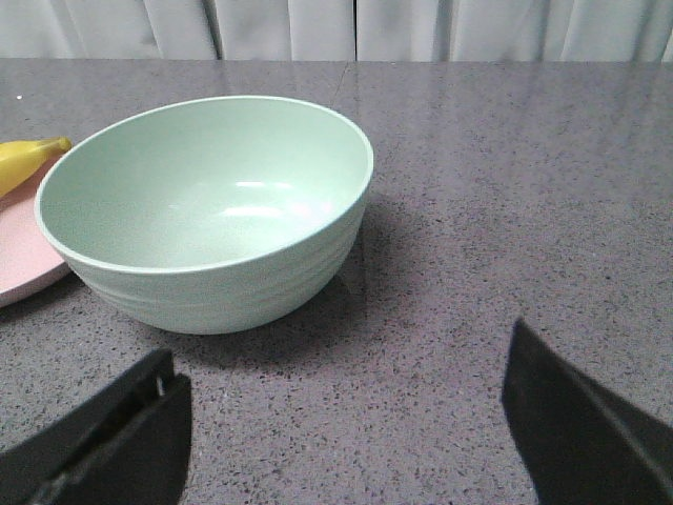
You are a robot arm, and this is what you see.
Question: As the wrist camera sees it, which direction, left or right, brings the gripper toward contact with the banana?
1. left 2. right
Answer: 1

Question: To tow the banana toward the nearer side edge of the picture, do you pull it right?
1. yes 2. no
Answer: 2

